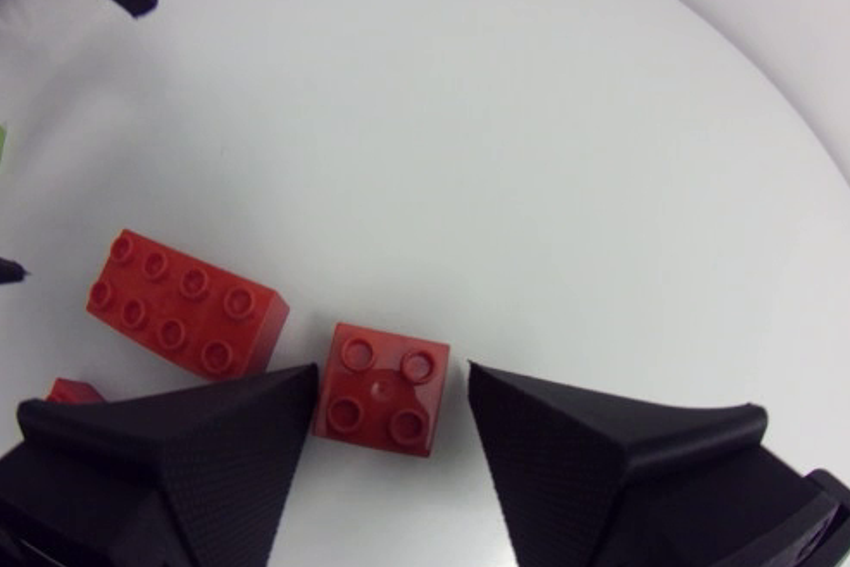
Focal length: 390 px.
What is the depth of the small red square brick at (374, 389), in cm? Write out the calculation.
True size ~ 3.3 cm
Edges: (323, 379), (440, 402)
Size in pixels = sqrt((440 - 323)**2 + (402 - 379)**2) = 119 px
Distance = focal length * true size / size in pixels = 390 * 3.3 / 119 = 10.8 cm
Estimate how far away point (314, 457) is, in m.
0.11
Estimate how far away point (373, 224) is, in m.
0.14
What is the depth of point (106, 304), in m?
0.10
